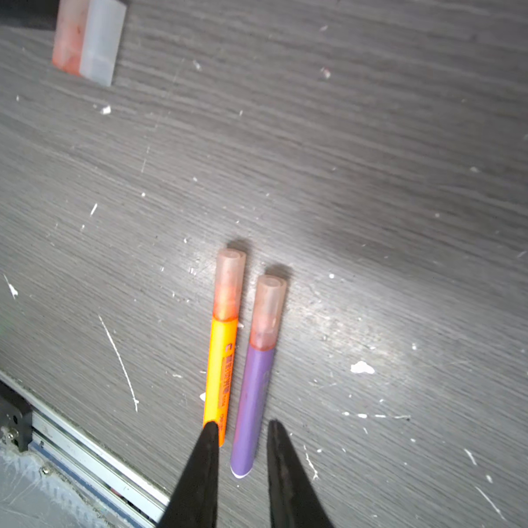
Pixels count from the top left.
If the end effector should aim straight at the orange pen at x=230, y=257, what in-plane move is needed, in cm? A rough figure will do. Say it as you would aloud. one centimetre to the left, two centimetres up
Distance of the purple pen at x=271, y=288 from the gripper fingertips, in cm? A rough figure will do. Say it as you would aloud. seven centimetres
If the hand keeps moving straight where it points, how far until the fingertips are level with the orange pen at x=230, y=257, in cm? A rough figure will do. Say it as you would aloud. eight centimetres
